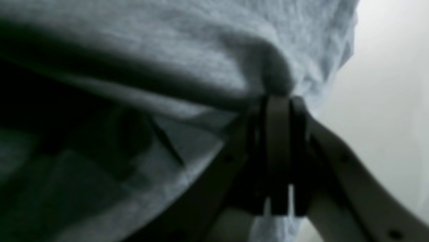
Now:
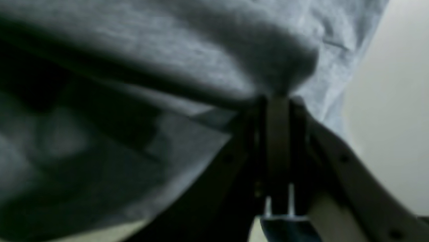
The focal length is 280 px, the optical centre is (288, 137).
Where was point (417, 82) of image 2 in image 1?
[366, 137]
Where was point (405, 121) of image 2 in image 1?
hidden
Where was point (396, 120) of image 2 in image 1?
hidden
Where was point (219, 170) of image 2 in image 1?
on the gripper
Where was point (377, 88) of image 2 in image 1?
hidden
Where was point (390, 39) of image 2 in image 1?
[338, 104]
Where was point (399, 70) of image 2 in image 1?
[349, 129]
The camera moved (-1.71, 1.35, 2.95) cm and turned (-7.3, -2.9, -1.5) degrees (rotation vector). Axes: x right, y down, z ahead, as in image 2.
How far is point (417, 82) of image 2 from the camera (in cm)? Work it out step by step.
Same point in image 1: (366, 137)
Lens distortion: small
With the camera's turn undone = (366, 137) rotated by (7.3, 2.9, 1.5) degrees = (383, 103)
Disparity in x = 383 - 417 = -34 px
Pixels from centre = 383 - 288 = 95 px
Depth = (focal length * move right - pixels from centre * move ahead) / disparity = (280 * (-1.71) - 95 * 2.95) / (-34) = (-478.8 - 280.25) / (-34) = -759.05 / (-34) = 22.3 cm
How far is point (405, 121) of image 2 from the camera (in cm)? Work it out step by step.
Same point in image 1: hidden, so can't triangulate
Estimated depth ~ 23.3 cm
